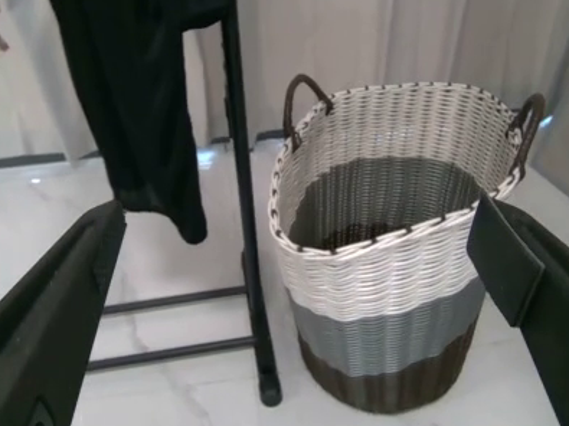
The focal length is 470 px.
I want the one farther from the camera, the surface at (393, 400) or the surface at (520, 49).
the surface at (520, 49)
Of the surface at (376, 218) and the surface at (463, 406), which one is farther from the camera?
the surface at (376, 218)
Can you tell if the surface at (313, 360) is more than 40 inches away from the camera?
no
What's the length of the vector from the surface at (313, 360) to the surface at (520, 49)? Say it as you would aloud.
fifty-five inches
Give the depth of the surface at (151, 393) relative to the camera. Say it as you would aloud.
thirty-three inches
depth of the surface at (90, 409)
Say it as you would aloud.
thirty-two inches
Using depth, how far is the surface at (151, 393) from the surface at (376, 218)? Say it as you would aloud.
twenty-three inches
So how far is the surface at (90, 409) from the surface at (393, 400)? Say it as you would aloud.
twenty-one inches
